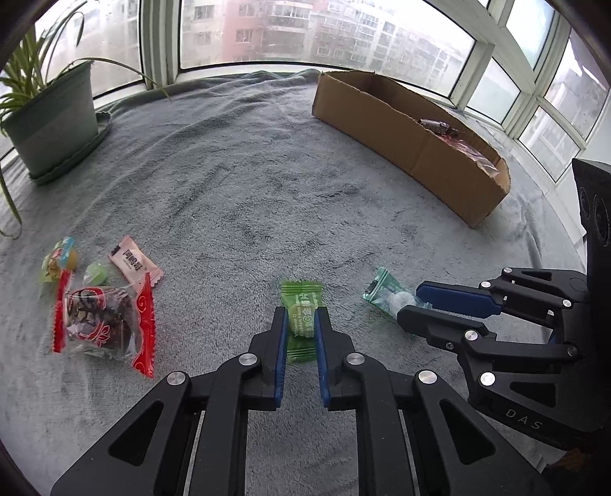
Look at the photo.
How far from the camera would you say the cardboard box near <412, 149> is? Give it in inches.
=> 8 in
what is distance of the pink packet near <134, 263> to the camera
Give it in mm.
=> 124 mm
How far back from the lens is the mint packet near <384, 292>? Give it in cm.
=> 14 cm
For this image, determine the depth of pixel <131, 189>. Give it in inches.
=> 6 in
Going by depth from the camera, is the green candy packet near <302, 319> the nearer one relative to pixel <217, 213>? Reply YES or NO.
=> YES
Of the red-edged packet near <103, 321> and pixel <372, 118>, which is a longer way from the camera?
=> Pixel <372, 118>
